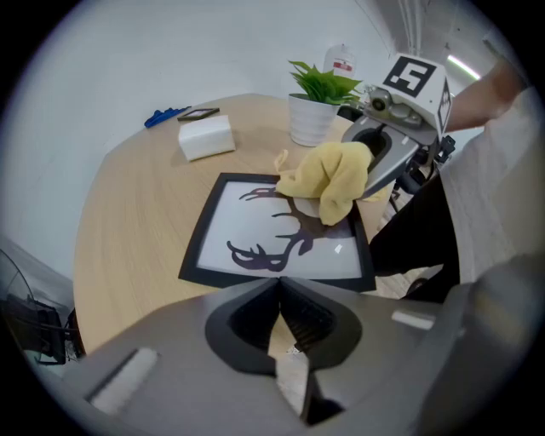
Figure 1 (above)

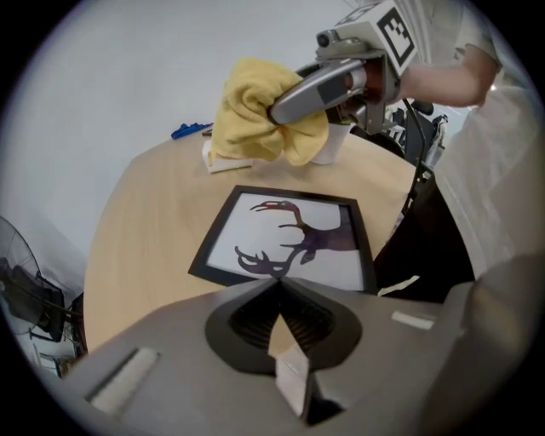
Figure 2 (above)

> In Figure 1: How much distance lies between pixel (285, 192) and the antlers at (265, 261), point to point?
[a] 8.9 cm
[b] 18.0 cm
a
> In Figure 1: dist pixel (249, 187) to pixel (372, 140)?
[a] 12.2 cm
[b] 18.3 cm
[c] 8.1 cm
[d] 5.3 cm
b
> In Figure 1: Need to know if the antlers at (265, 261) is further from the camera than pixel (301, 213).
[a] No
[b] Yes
a
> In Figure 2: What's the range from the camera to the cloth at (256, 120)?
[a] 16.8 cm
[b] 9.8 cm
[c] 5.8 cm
b
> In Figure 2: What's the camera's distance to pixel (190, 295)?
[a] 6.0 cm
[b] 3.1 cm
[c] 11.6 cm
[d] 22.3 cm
c
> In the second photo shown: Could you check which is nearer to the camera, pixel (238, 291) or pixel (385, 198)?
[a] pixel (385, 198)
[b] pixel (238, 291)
b
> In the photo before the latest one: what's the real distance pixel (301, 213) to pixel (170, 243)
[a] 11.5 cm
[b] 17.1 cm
b
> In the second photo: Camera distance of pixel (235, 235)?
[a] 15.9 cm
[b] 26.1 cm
a
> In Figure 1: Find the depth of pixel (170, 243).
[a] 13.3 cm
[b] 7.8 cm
a
